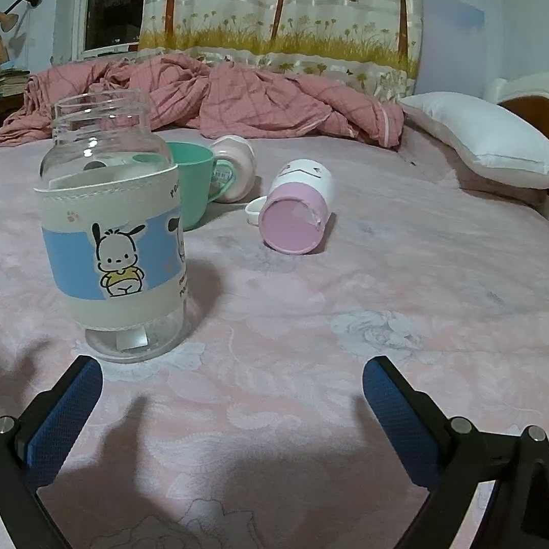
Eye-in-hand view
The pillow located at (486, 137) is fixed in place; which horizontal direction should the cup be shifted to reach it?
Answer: Right.
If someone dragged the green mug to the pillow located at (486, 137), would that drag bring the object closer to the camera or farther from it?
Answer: Farther.
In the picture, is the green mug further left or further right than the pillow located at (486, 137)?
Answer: Left.
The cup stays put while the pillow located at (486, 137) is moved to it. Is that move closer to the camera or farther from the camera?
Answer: Closer.
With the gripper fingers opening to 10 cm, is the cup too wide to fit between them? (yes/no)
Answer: No.
